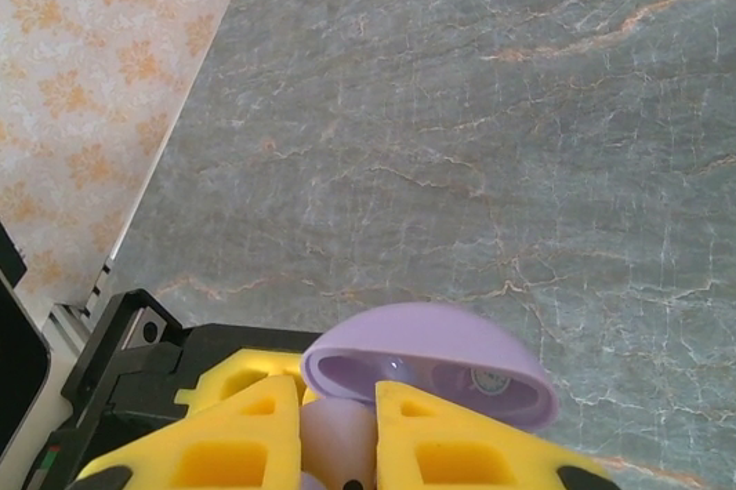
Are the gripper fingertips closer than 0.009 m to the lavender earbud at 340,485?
No
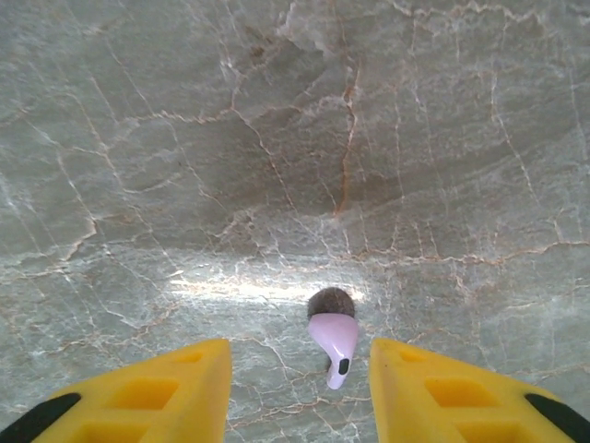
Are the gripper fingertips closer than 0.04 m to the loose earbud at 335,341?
Yes
